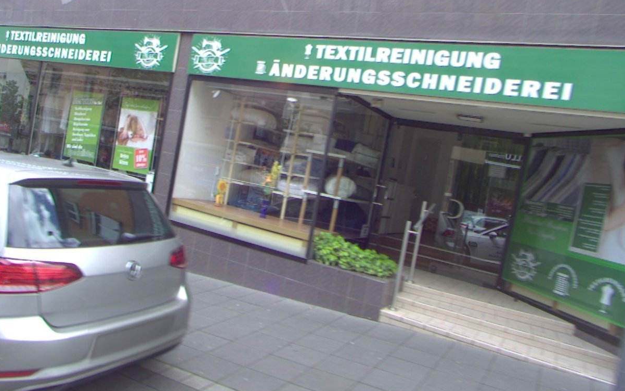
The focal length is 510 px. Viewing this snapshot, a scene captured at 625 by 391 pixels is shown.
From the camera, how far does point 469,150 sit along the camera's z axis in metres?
12.1

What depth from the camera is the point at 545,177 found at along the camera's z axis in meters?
7.03

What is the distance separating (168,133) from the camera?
739cm

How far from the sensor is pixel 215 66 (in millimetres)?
7020

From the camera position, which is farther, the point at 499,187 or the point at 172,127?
the point at 499,187

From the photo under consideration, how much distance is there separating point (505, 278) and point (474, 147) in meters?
5.17

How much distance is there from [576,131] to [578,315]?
2084 millimetres

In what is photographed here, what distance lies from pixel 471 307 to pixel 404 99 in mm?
2547

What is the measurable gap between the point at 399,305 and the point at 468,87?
250 centimetres

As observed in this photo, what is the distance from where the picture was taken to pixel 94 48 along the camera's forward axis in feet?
26.4

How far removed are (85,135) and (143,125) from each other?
1.41 meters

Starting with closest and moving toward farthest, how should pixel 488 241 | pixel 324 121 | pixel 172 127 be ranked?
1. pixel 172 127
2. pixel 324 121
3. pixel 488 241

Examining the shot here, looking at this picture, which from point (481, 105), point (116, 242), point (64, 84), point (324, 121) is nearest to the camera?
point (116, 242)

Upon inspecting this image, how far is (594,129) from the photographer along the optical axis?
623cm

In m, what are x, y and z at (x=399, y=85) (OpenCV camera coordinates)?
(0.96, -1.19, 5.91)

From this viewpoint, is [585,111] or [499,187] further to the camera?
[499,187]

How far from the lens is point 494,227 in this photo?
450 inches

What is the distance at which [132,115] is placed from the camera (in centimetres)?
841

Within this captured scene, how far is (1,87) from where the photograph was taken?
11238 millimetres

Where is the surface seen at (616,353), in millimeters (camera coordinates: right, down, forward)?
(3056, 1537, 5569)

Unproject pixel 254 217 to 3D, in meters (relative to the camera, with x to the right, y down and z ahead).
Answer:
(-0.82, 0.29, 7.01)

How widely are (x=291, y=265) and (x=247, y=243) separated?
2.30 feet

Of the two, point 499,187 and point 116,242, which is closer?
point 116,242
